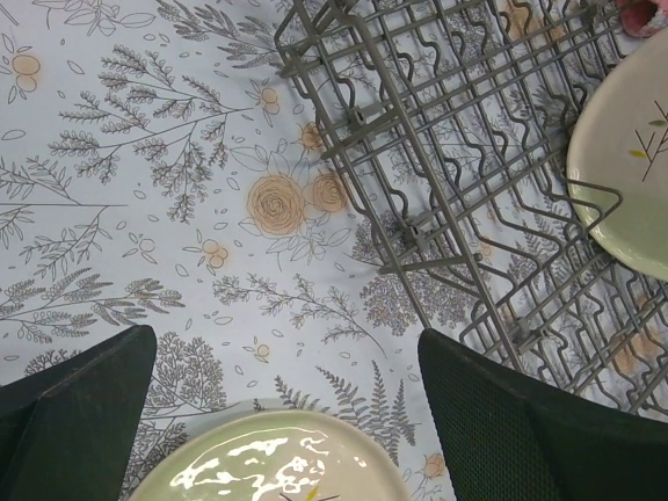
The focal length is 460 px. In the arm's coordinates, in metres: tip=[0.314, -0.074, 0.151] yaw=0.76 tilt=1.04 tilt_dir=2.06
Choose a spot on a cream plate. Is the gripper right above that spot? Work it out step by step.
Cream plate: at (285, 484)
Going straight down, the gripper lands at: (193, 333)
Gap right in the image ≈ 0.060 m
Gap up in the image ≈ -0.093 m
Image right, in the arm's axes = (cos(yaw), sin(yaw)) = (cos(0.76), sin(0.76)) = (0.725, 0.689)
Image up, in the arm's axes = (-sin(yaw), cos(yaw)) = (-0.689, 0.725)
Move = gap right × image right + gap up × image up = 0.060 × (0.725, 0.689) + (-0.093) × (-0.689, 0.725) = (0.108, -0.026) m
Goal = tip + move = (0.314, -0.074) + (0.108, -0.026) = (0.422, -0.100) m
Length of the move = √(0.108² + (-0.026)²) = 0.111 m
Lined up (within 0.02 m)? 0.111 ≥ 0.02, so no
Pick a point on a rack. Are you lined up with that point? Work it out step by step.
Rack: at (450, 103)
Going straight down, the gripper lands at: (193, 333)
Gap right in the image ≈ 0.188 m
Gap up in the image ≈ 0.176 m
Image right, in the arm's axes = (cos(yaw), sin(yaw)) = (cos(0.76), sin(0.76)) = (0.725, 0.689)
Image up, in the arm's axes = (-sin(yaw), cos(yaw)) = (-0.689, 0.725)
Move = gap right × image right + gap up × image up = 0.188 × (0.725, 0.689) + 0.176 × (-0.689, 0.725) = (0.015, 0.257) m
Goal = tip + move = (0.314, -0.074) + (0.015, 0.257) = (0.329, 0.183) m
Length of the move = √(0.015² + 0.257²) = 0.257 m
Lined up (within 0.02 m)? 0.257 ≥ 0.02, so no
